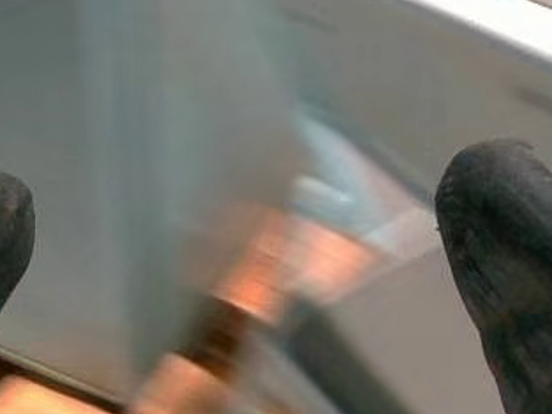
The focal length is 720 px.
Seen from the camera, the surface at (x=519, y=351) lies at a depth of 87 mm.
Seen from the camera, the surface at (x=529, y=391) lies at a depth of 85 mm.
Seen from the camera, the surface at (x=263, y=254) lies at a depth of 874 mm.
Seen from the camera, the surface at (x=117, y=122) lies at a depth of 498 mm.
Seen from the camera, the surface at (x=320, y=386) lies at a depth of 548 mm.
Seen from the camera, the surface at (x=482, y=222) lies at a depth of 94 mm.
